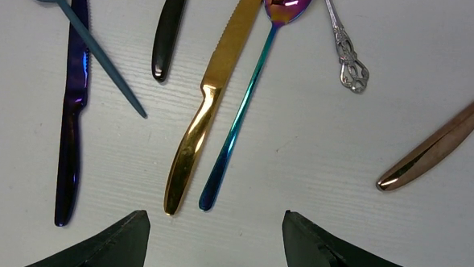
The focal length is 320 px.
A lid slides in horizontally and hides the black knife at pixel (x=169, y=25) only after hiding the dark blue knife at pixel (x=77, y=66). From which side of the image does it enter: left or right?

left

Dragging a cursor across the photo from the left edge to the right edge, which would it pass first, the dark blue knife at pixel (x=77, y=66) or the black knife at pixel (x=169, y=25)?

the dark blue knife

If the image were displayed upside down on a monitor, which of the black knife at pixel (x=169, y=25) or the dark blue knife at pixel (x=77, y=66) would a viewer see further up the screen?

the dark blue knife

